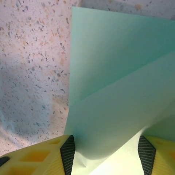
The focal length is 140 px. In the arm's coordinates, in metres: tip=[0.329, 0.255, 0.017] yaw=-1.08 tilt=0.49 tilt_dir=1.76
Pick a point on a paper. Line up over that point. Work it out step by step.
Paper: pixel (127, 73)
Going straight down, the gripper lands at: (112, 135)
Error right in the picture ≈ 0.009 m
Error up in the picture ≈ 0.045 m
Picture right, in the arm's axes = (cos(yaw), sin(yaw)) = (cos(-1.08), sin(-1.08)) = (0.471, -0.882)
Picture up, in the arm's axes = (-sin(yaw), cos(yaw)) = (0.882, 0.471)
Move = error right × picture right + error up × picture up = 0.009 × (0.471, -0.882) + 0.045 × (0.882, 0.471) = (0.044, 0.013) m
Goal = tip + move = (0.329, 0.255) + (0.044, 0.013) = (0.373, 0.268) m
Distance to move = √(0.044² + 0.013²) = 0.046 m
Already lined up (within 0.02 m)? 0.046 ≥ 0.02, so no
